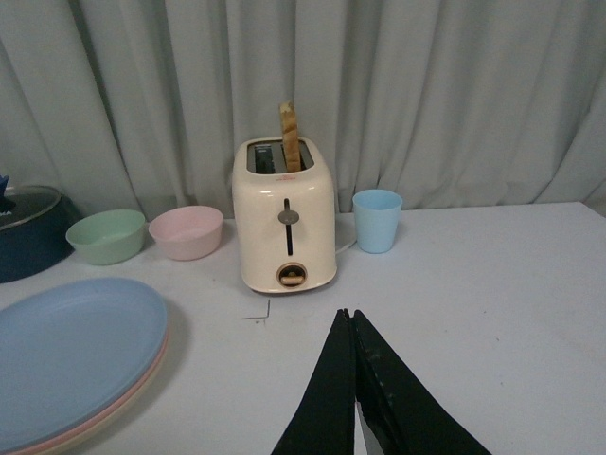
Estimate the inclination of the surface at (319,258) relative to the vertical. 4 deg
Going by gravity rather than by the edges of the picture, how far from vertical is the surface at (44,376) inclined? 89 deg
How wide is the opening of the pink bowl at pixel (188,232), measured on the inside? 11 cm
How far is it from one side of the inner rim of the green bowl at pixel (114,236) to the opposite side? 11 cm
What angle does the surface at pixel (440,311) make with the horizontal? 0 deg
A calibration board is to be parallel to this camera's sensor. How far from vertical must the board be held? 29 deg
